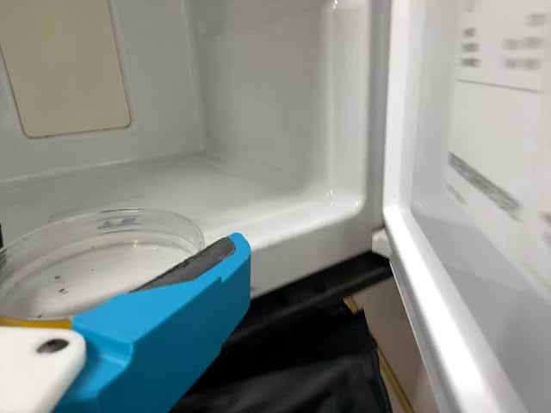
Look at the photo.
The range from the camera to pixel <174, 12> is 352 mm.
